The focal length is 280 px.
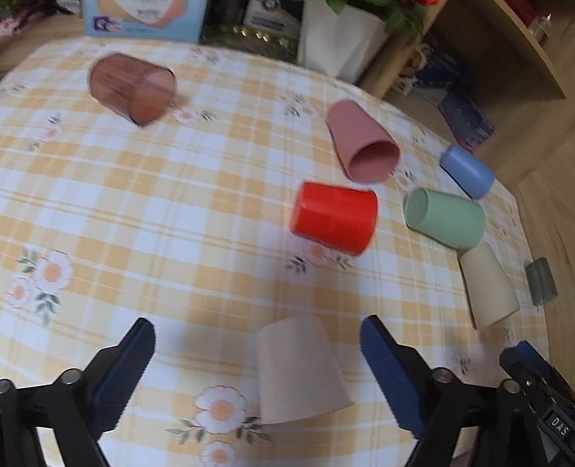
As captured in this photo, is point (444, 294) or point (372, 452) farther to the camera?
point (444, 294)

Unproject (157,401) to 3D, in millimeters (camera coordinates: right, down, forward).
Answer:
(-89, 119, 156)

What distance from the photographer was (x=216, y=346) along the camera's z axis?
192mm

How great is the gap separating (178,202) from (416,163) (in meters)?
0.387

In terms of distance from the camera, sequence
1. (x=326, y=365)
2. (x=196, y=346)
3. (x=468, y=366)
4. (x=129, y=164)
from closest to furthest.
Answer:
(x=326, y=365) < (x=196, y=346) < (x=129, y=164) < (x=468, y=366)

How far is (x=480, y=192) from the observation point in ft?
1.413

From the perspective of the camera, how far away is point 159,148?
10.20 inches

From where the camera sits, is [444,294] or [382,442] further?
[444,294]

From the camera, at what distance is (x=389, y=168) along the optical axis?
13.03 inches

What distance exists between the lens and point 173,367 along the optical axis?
0.565 feet

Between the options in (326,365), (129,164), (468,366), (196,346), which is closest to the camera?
(326,365)

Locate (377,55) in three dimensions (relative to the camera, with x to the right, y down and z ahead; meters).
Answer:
(0.180, -0.334, 0.430)

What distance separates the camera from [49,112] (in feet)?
0.749

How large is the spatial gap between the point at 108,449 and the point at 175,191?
0.229 m

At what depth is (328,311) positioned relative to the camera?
0.240 m

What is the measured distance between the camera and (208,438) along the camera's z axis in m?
0.155

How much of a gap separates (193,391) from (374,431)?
0.543 feet

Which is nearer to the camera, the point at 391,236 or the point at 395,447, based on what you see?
the point at 395,447

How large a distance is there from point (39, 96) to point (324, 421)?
1.674 ft

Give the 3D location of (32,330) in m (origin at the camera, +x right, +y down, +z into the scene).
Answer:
(-0.193, 0.074, 0.136)

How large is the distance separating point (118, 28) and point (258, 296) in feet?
1.951

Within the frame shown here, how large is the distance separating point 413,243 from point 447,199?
0.072 metres

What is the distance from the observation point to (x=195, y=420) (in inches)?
6.25
